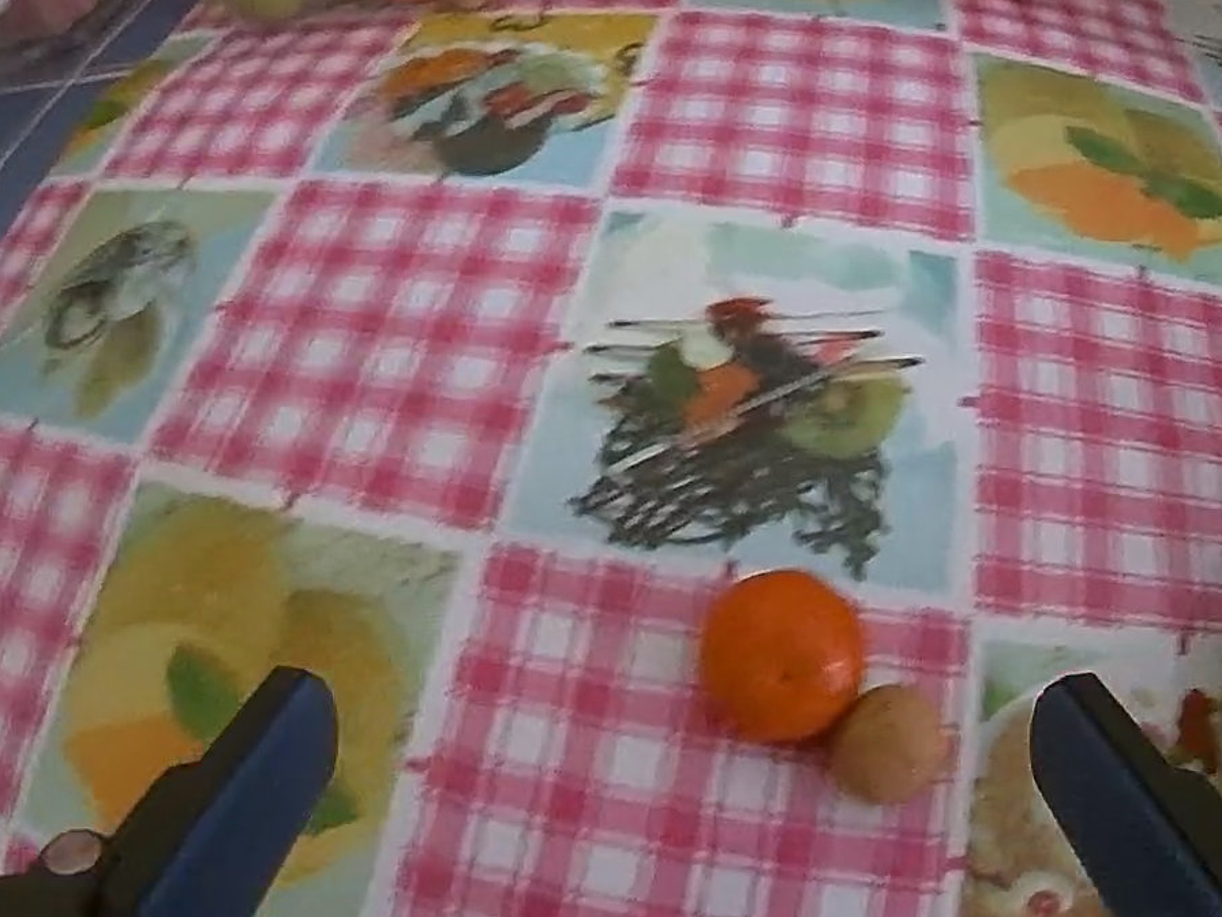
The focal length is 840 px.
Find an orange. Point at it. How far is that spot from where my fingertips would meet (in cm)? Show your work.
Where the fingertips would meet: pixel (675, 647), depth ≈ 13.1 cm
Orange: pixel (779, 640), depth ≈ 16.8 cm
Ahead = object depth - fingertip depth = 16.8 - 13.1 = 3.7 cm
Right of the fingertips ≈ 2.1 cm
Down from the fingertips ≈ 0.9 cm
Distance = √(ahead² + right² + down²) = √(3.7² + 2.1² + 0.9²) = 4.3 cm
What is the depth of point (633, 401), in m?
0.23
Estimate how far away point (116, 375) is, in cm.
24.6
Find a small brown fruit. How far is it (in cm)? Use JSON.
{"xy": [884, 752], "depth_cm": 16.1}
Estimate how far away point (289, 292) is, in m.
0.26
